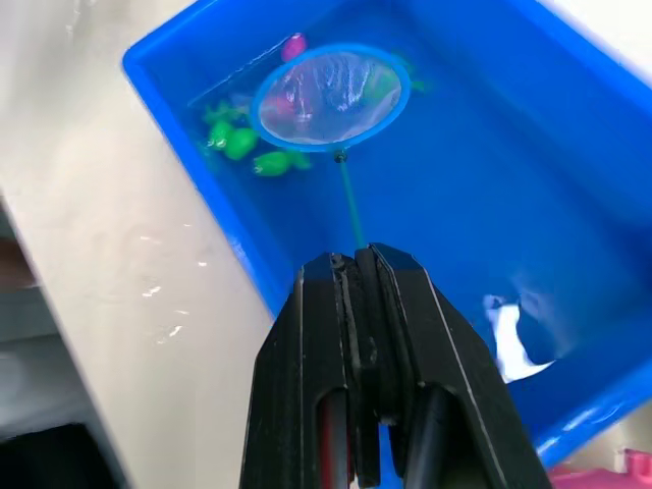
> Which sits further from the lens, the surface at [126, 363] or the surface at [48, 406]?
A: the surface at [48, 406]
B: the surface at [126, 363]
A
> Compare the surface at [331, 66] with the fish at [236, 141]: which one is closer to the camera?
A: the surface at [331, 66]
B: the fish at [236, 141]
A
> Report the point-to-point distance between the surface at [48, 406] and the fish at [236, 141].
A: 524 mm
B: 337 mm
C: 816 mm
B
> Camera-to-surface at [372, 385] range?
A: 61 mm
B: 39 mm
A
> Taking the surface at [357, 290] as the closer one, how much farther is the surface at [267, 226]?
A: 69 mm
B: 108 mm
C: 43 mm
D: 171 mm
D
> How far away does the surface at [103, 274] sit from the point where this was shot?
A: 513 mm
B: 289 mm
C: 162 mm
B
